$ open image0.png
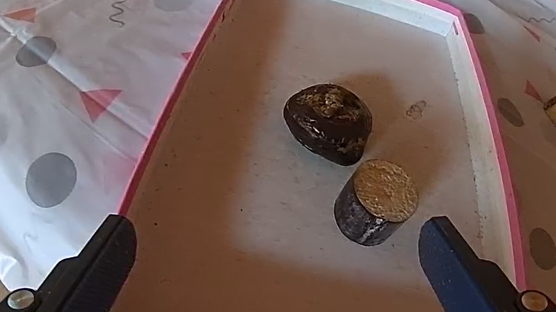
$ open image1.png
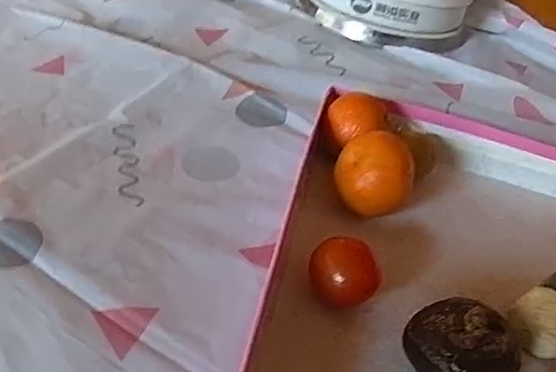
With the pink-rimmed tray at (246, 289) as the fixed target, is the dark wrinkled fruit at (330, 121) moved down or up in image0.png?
Down.
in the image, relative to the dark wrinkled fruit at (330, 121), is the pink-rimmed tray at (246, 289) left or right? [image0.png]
Left.
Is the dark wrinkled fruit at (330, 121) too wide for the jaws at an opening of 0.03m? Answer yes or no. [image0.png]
Yes.
